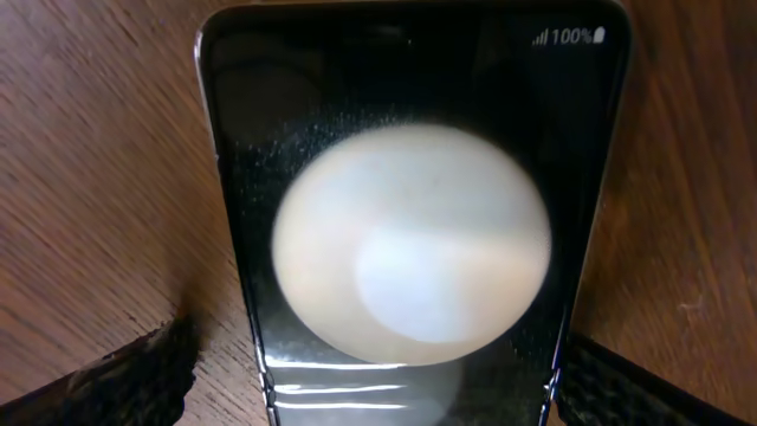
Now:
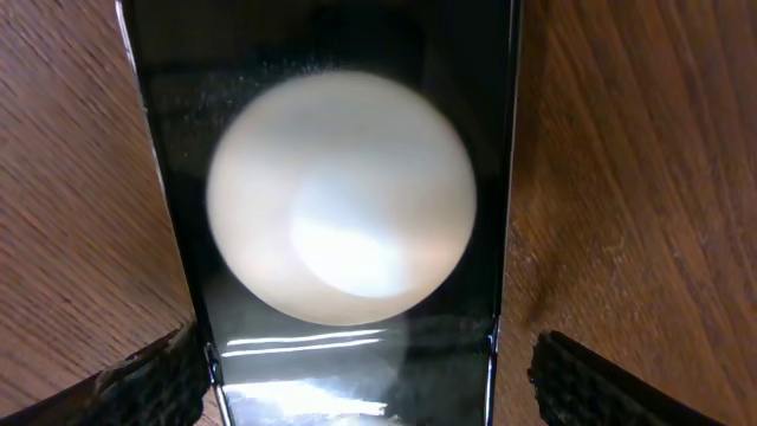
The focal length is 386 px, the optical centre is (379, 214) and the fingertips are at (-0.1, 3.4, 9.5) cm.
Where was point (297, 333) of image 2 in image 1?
[349, 368]
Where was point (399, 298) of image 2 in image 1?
[455, 345]
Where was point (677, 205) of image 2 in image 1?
out of view
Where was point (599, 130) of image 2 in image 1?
[691, 185]
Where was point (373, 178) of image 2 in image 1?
[445, 230]
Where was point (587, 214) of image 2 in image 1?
[664, 270]
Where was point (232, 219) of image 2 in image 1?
[295, 256]
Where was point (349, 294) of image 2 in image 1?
[405, 336]
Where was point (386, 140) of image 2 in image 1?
[462, 194]
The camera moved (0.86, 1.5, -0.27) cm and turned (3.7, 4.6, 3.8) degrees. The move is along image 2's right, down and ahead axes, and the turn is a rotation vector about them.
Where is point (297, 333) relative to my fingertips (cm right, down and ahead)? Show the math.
Match in image 1: (349, 368)
Lens distortion: small
Corrected for the turn = (349, 368) rotated by (-3.7, -4.6, -3.8) degrees = (328, 402)
Disparity in y = 402 − 333 = 69 px
Pixels from centre = 402 − 214 = 188 px
Depth = (focal length × move down − pixels from centre × move ahead) ÷ disparity = (386 × 1.5 − 188 × (-0.27)) ÷ 69 = (579 − (-50.76)) ÷ 69 = 629.76 ÷ 69 = 9.1 cm
Right of the camera = (x − centre x) × depth ÷ focal length = (297 − 379) × 9.1 ÷ 386 = -1.9 cm
Down from the camera = (y − centre y) × depth ÷ focal length = (333 − 214) × 9.1 ÷ 386 = 2.8 cm
From the fingertips = (right, down, depth) − fingertips = (-1.9, 2.8, 9.1) − (-0.1, 3.4, 9.5) = (-1.8, -0.6, -0.4) cm
Would closing now pinch that exact spot? yes
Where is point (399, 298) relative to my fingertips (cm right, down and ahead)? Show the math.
Match in image 1: (455, 345)
Lens distortion: small
Corrected for the turn = (455, 345) rotated by (-3.7, -4.6, -3.8) degrees = (434, 367)
Disparity in y = 367 − 298 = 69 px
Pixels from centre = 367 − 214 = 153 px
Depth = (focal length × move down − pixels from centre × move ahead) ÷ disparity = (386 × 1.5 − 153 × (-0.27)) ÷ 69 = (579 − (-41.31)) ÷ 69 = 620.31 ÷ 69 = 9.0 cm
Right of the camera = (x − centre x) × depth ÷ focal length = (399 − 379) × 9.0 ÷ 386 = 0.5 cm
Down from the camera = (y − centre y) × depth ÷ focal length = (298 − 214) × 9.0 ÷ 386 = 2.0 cm
From the fingertips = (right, down, depth) − fingertips = (0.5, 2.0, 9.0) − (-0.1, 3.4, 9.5) = (0.6, -1.4, -0.5) cm
Would closing now pinch that exact spot? maybe
